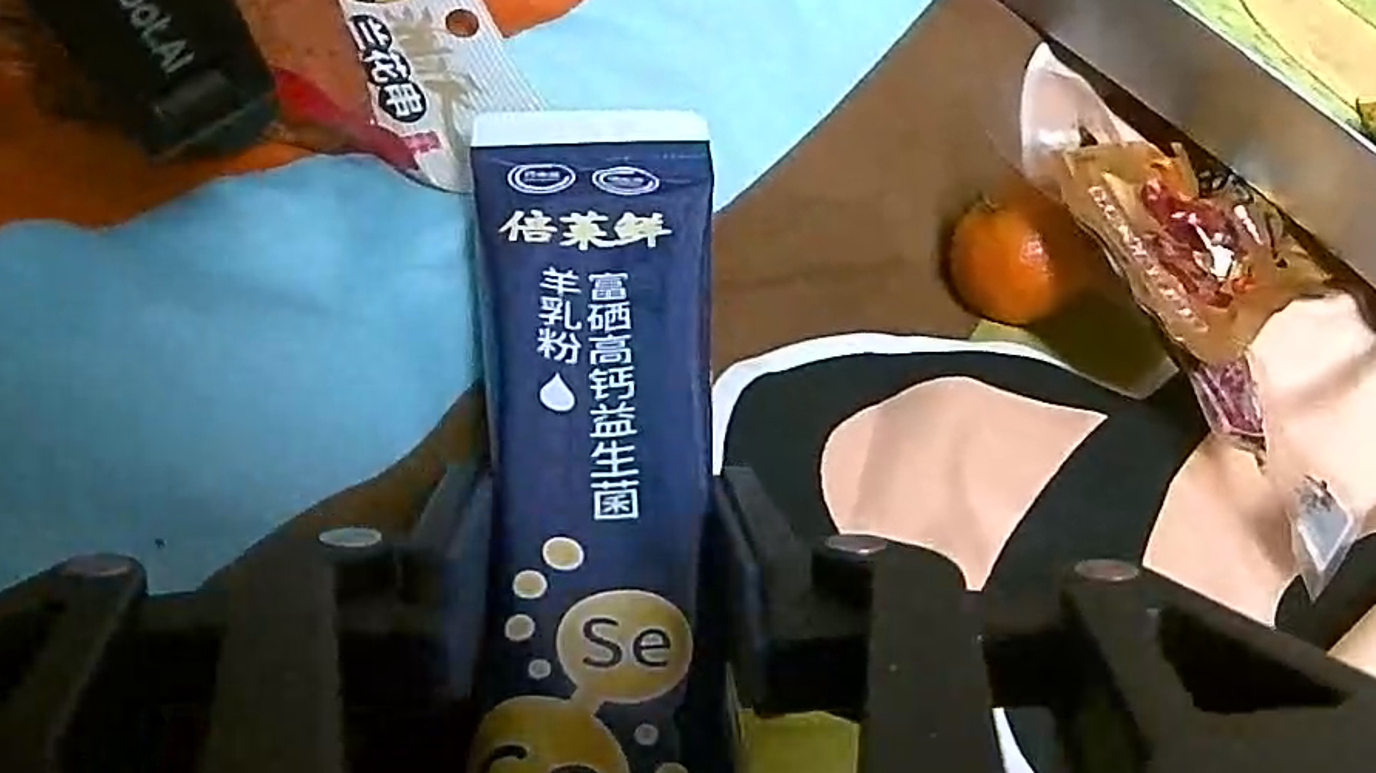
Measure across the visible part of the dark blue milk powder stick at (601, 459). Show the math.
Real span ≈ 2.7 cm
Edges: (492, 459), (710, 459)
Apparent span = 710 - 492 = 218 px
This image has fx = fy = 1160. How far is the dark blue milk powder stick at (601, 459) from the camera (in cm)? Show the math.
Distance from the camera = focal length * real span / apparent span = 1160 * 2.7 / 218 = 14.4 cm
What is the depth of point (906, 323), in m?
0.26
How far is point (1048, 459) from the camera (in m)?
0.23
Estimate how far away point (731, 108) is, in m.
0.27
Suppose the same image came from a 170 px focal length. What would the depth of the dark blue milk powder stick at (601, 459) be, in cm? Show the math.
Distance from the camera = focal length * real span / apparent span = 170 * 2.7 / 218 = 2.1 cm
